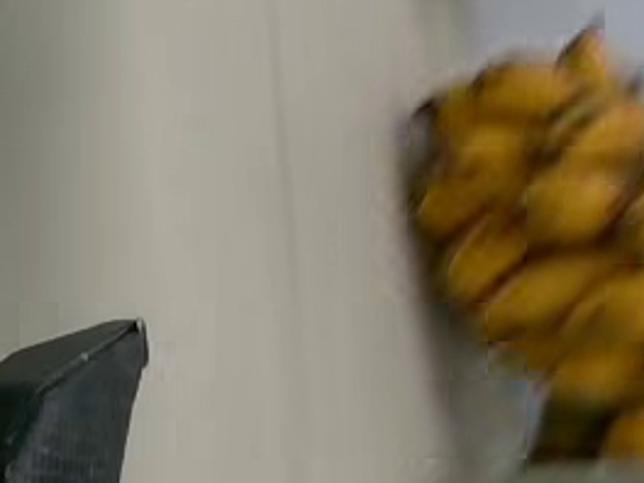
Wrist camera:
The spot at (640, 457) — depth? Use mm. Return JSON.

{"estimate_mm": 462}

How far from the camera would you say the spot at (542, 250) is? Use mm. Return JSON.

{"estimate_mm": 468}

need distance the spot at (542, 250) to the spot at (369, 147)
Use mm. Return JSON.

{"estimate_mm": 100}

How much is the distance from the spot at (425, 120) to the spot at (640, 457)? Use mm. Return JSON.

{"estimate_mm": 197}

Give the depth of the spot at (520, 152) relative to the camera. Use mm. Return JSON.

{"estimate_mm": 465}

